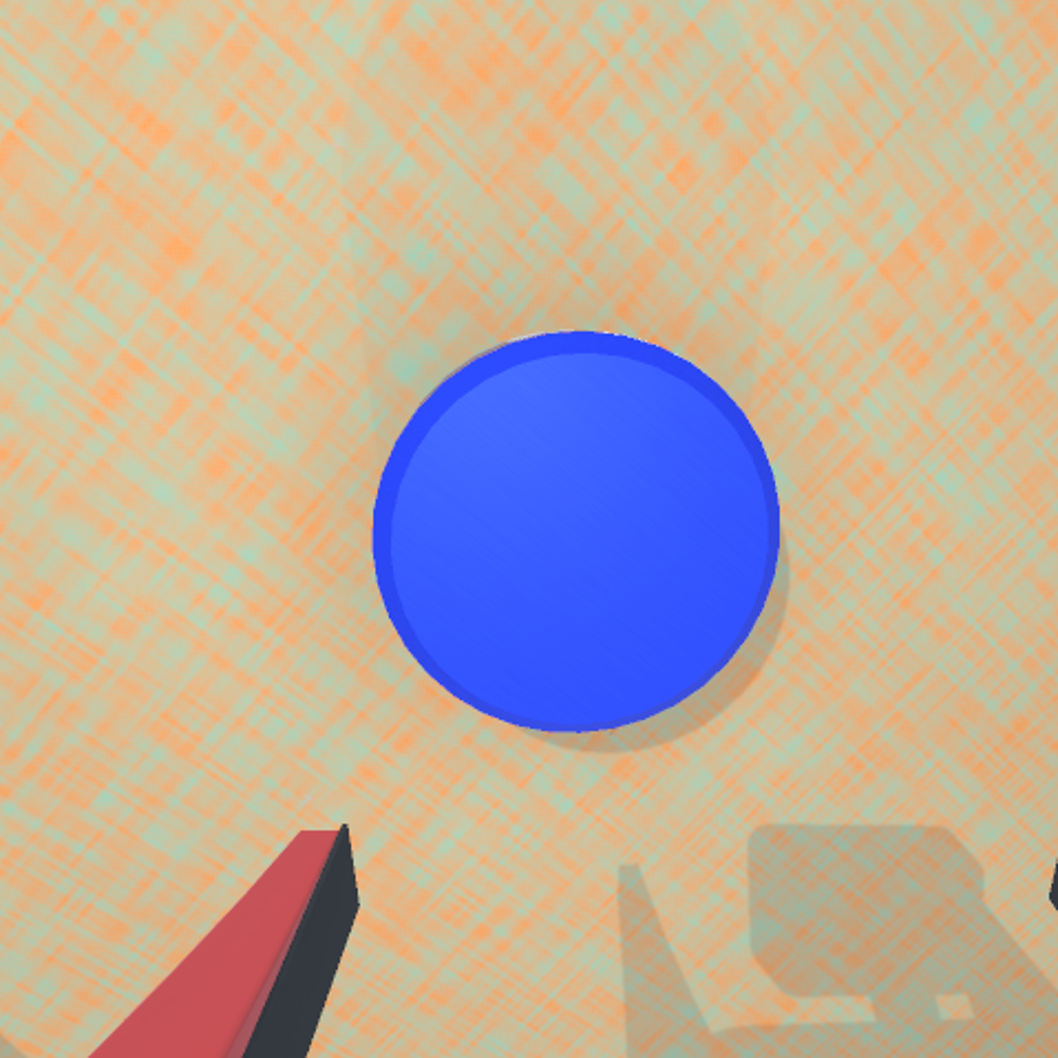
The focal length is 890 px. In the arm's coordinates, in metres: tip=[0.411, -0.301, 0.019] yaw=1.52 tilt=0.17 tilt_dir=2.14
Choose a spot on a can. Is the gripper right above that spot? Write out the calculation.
Can: at (575, 531)
Spot straight below the gripper: (585, 591)
Offset right in the image: about -0.002 m
Offset up in the image: about 0.013 m
Image right, in the arm's axes = (cos(yaw), sin(yaw)) = (cos(1.52), sin(1.52)) = (0.051, 0.999)
Image up, in the arm's axes = (-sin(yaw), cos(yaw)) = (-0.999, 0.051)
Move = offset right * image right + offset up * image up = -0.002 * (0.051, 0.999) + 0.013 * (-0.999, 0.051) = (-0.013, -0.001) m
Target = tip + move = (0.411, -0.301) + (-0.013, -0.001) = (0.398, -0.302) m
Distance to move = sqrt((-0.013)^2 + (-0.001)^2) = 0.013 m
Lined up (within 0.02 m)? 0.013 < 0.02, so yes
